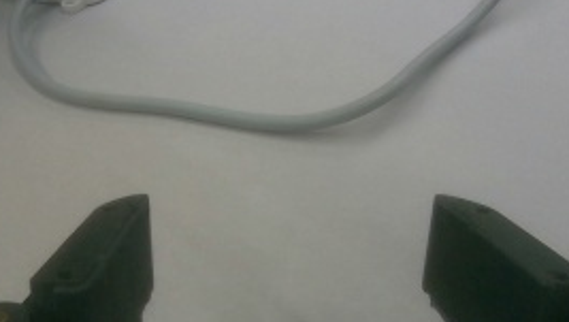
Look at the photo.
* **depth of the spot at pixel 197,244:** 17.1 centimeters
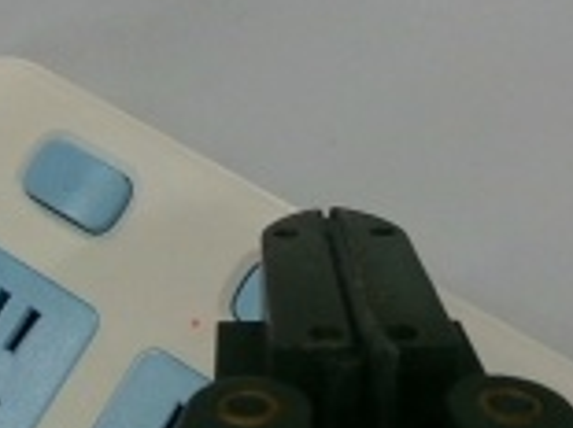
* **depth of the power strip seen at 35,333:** 13.0 centimeters
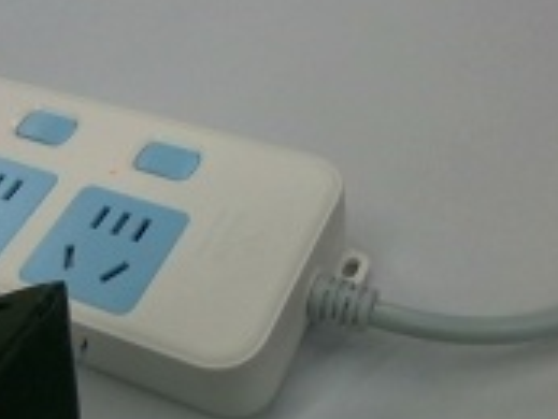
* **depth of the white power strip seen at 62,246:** 18.2 centimeters
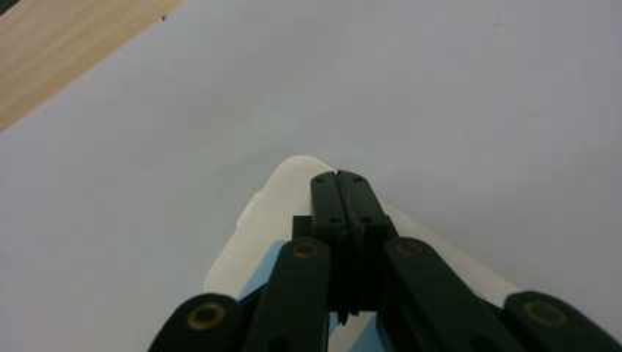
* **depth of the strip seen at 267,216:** 11.7 centimeters
